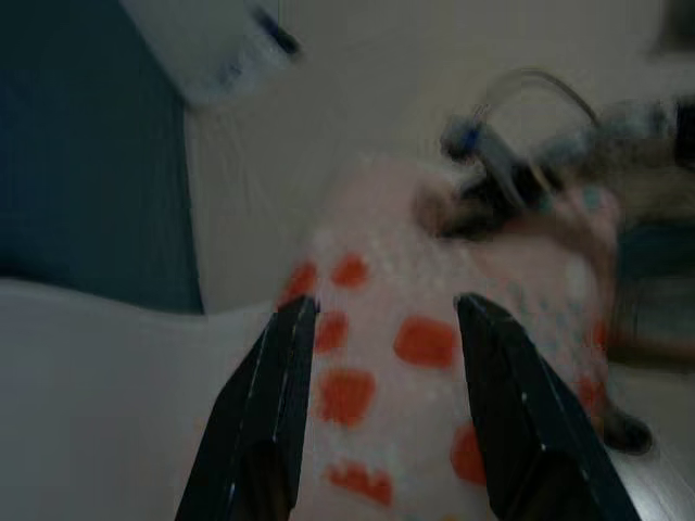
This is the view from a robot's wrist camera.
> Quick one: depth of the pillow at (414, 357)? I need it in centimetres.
42.3
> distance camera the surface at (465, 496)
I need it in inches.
13.1
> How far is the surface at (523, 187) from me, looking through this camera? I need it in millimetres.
480
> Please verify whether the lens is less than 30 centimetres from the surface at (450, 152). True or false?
false
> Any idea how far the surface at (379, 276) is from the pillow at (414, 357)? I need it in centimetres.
10.8
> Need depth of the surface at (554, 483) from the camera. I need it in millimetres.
68
